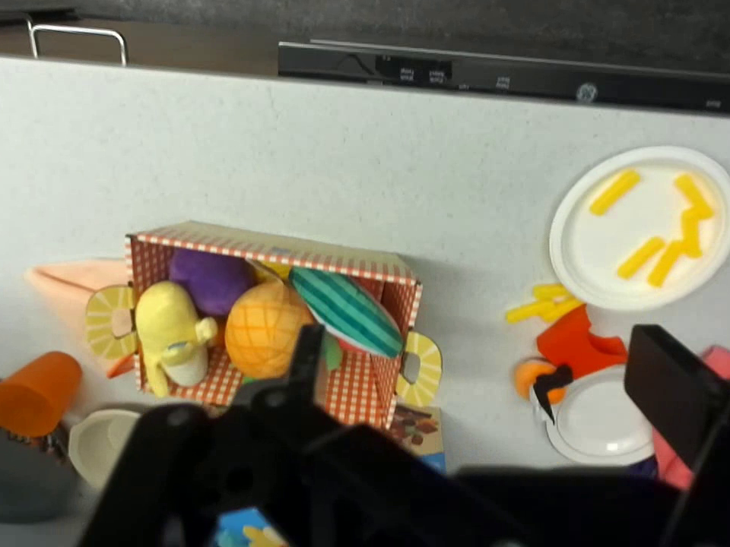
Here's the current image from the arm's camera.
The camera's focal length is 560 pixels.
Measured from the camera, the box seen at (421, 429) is 0.648 metres away.
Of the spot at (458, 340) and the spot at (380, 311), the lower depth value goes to the spot at (380, 311).
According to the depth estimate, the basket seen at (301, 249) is 0.538 metres from the camera.
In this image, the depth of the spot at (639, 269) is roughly 0.573 metres.
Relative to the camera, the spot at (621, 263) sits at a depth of 0.576 metres.
